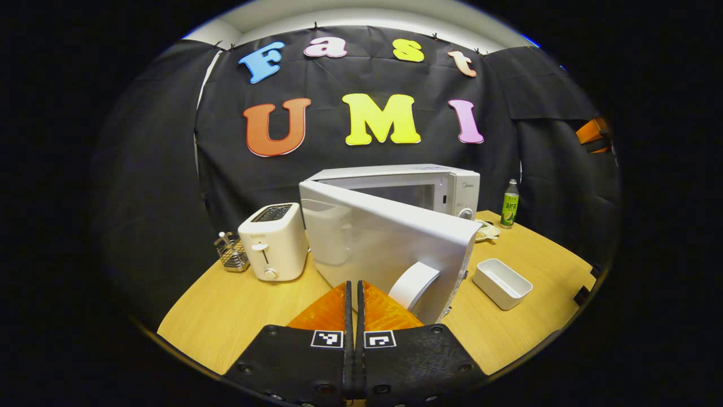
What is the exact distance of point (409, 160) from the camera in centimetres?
80.0

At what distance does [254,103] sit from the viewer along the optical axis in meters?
0.59

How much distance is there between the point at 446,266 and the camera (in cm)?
11.4

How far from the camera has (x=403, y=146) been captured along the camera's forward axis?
0.78m

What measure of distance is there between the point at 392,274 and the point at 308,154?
0.69 m

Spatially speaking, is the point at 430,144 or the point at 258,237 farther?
the point at 430,144

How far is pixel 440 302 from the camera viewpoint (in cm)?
12.2

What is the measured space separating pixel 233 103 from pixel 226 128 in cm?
15.0

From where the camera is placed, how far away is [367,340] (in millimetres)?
61

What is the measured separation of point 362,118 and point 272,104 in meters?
0.42

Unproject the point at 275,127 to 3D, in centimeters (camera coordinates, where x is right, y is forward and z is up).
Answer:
(-36.7, 65.4, 38.7)

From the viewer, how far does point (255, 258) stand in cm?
34.7

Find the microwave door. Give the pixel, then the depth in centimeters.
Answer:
(390, 245), 15.9 centimeters

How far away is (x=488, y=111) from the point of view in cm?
70.5

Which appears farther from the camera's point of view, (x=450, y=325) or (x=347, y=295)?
(x=450, y=325)

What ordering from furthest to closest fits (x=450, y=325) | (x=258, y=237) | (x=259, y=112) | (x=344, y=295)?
(x=259, y=112) > (x=258, y=237) > (x=450, y=325) > (x=344, y=295)

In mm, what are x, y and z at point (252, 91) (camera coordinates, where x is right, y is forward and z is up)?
(-510, 572, 613)

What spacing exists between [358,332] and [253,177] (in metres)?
0.79
